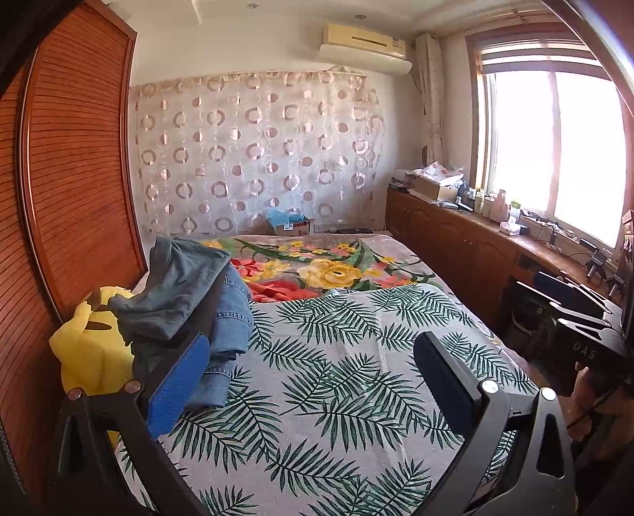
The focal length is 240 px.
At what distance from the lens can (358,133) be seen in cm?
191.1

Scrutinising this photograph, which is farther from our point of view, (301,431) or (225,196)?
(225,196)

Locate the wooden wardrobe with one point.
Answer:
[71,166]

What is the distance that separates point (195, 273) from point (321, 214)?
6.185ft

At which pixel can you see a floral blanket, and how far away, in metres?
(325, 266), 1.222 metres

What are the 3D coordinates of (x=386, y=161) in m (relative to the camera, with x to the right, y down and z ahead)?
(0.711, -0.994, 2.088)

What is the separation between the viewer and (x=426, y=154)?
197.1 cm

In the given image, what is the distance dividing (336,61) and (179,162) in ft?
5.238

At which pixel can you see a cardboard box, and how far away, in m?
(291, 228), 1.945 m

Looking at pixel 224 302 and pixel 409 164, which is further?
pixel 409 164

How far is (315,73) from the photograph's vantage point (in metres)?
1.605

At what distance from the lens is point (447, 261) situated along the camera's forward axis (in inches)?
61.42

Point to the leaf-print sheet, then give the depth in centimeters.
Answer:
(337, 376), 34.0 centimeters

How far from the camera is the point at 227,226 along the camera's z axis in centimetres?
204.3

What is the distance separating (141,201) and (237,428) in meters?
2.190

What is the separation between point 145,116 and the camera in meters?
1.419

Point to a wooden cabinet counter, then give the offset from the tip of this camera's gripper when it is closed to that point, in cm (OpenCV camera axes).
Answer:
[495, 237], offset (108.0, -20.8, 100.7)

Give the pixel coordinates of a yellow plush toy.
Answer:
(86, 345)

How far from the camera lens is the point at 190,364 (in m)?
0.089

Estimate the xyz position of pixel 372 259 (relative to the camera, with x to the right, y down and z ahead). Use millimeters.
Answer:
(331, -41, 1293)

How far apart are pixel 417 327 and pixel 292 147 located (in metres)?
1.860

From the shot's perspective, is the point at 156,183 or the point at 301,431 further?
the point at 156,183

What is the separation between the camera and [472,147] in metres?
1.502
